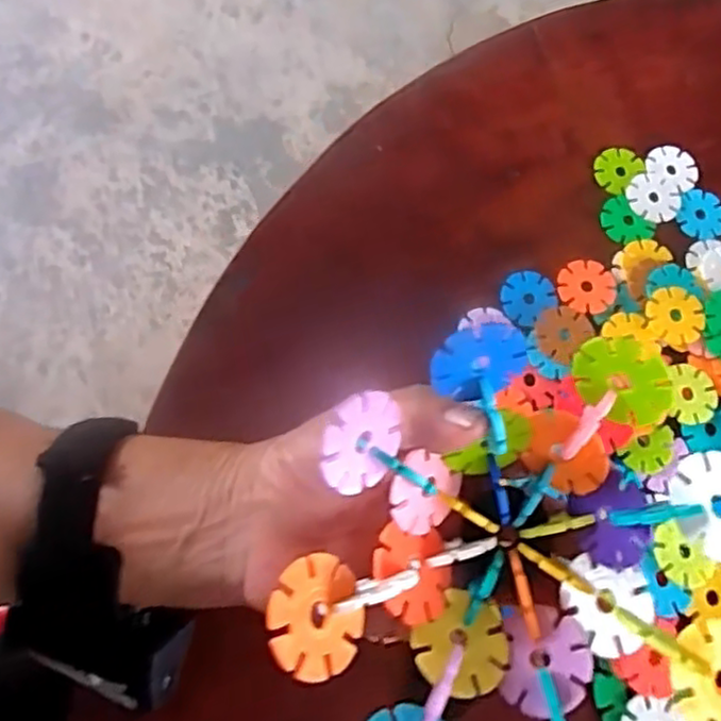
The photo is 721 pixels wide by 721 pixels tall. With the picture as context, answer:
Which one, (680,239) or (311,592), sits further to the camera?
(680,239)

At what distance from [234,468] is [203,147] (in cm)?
81.2

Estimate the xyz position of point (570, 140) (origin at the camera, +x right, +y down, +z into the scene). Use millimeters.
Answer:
(133, -139, 409)

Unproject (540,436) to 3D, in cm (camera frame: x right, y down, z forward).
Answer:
(6.5, 2.4, 25.9)

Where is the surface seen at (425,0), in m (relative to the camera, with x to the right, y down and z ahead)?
(0.111, -0.611, 1.059)

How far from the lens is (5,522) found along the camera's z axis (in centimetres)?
28.3

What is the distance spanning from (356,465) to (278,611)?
4.5cm

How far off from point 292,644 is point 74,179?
88.4 centimetres

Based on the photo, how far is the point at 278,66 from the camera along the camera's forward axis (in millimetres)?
1022

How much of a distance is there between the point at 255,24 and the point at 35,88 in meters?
0.34

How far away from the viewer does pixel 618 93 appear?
1.369 feet

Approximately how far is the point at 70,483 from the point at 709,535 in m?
0.22

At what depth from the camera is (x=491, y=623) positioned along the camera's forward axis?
10.43 inches

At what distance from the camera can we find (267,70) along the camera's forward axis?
3.354 ft

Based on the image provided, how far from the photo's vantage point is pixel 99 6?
3.222ft

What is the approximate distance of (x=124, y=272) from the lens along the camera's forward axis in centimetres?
96.1

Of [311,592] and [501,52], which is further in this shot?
[501,52]

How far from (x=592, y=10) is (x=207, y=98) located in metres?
0.71

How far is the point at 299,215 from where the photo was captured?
0.40 m

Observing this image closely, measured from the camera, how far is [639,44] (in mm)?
419
